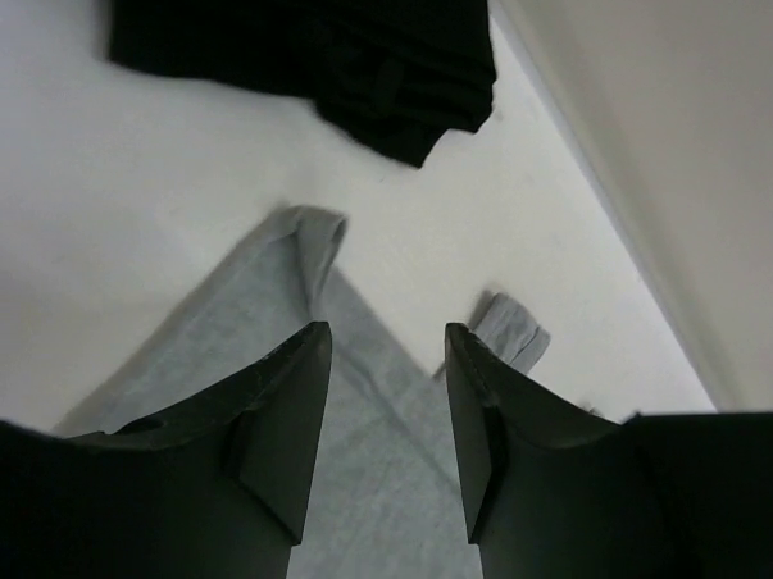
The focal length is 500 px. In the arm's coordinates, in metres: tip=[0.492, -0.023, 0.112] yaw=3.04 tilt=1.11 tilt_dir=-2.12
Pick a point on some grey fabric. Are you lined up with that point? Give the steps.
Grey fabric: pixel (386, 515)
Where the gripper would land, going straight down: (252, 326)
Offset right in the picture ≈ 0.077 m
Offset up in the picture ≈ -0.104 m
Picture right, in the arm's axes = (cos(yaw), sin(yaw)) = (cos(3.04), sin(3.04)) = (-0.995, 0.101)
Picture up, in the arm's axes = (-sin(yaw), cos(yaw)) = (-0.101, -0.995)
Move = offset right × picture right + offset up × picture up = 0.077 × (-0.995, 0.101) + (-0.104) × (-0.101, -0.995) = (-0.066, 0.111) m
Goal = tip + move = (0.492, -0.023) + (-0.066, 0.111) = (0.426, 0.088) m
Length of the move = √((-0.066)² + 0.111²) = 0.129 m
Lined up (within 0.02 m)? 0.129 ≥ 0.02, so no
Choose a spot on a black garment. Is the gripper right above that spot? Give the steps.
Black garment: pixel (382, 41)
Where the gripper would land, going straight down: (252, 326)
Offset right in the picture ≈ 0.042 m
Offset up in the picture ≈ 0.127 m
Picture right, in the arm's axes = (cos(yaw), sin(yaw)) = (cos(3.04), sin(3.04)) = (-0.995, 0.101)
Picture up, in the arm's axes = (-sin(yaw), cos(yaw)) = (-0.101, -0.995)
Move = offset right × picture right + offset up × picture up = 0.042 × (-0.995, 0.101) + 0.127 × (-0.101, -0.995) = (-0.055, -0.122) m
Goal = tip + move = (0.492, -0.023) + (-0.055, -0.122) = (0.437, -0.145) m
Length of the move = √((-0.055)² + (-0.122)²) = 0.134 m
Lined up (within 0.02 m)? 0.134 ≥ 0.02, so no
